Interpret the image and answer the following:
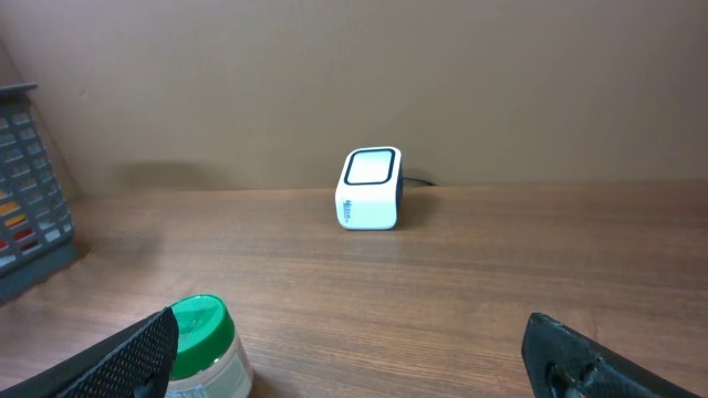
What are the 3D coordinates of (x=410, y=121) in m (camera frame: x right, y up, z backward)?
(0.100, 0.127, -0.597)

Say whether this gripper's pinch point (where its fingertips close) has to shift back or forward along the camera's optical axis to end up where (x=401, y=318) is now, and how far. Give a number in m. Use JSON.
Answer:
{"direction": "forward", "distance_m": 0.260}

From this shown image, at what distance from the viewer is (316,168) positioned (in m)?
0.70

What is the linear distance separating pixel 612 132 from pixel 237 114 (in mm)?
629

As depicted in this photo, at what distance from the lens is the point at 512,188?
22.59 inches

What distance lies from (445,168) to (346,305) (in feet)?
1.08

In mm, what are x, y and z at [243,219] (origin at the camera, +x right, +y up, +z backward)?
(-188, -38, -630)

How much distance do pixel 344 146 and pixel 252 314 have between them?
0.36 meters

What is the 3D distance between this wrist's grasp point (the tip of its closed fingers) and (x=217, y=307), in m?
0.22

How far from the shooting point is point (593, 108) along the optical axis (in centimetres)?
50.8

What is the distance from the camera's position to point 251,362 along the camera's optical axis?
335mm

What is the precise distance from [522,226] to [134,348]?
47.8 cm

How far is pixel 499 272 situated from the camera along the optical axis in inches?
15.48

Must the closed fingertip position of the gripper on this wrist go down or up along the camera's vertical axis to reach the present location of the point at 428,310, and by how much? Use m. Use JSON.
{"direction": "down", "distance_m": 0.078}

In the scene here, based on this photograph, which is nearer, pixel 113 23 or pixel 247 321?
pixel 247 321

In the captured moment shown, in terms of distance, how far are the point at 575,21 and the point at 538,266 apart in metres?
0.33

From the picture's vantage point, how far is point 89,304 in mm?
467

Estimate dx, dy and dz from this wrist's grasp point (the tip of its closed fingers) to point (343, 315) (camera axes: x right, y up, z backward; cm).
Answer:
(-0.7, -8.7, -27.6)

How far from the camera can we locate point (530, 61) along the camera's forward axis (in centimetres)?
50.4

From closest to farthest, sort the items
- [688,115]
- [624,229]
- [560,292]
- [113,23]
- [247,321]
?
[560,292]
[247,321]
[624,229]
[688,115]
[113,23]

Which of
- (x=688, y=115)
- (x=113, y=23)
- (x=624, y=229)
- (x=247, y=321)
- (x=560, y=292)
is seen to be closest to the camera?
(x=560, y=292)

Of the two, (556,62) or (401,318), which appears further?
(556,62)

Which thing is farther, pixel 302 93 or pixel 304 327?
pixel 302 93

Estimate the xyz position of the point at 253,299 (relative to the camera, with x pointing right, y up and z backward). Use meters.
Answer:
(-0.114, -0.119, -0.421)

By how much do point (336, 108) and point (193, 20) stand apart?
30.2 centimetres

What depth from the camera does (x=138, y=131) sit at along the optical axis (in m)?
0.79

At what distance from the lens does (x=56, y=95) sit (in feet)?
2.69
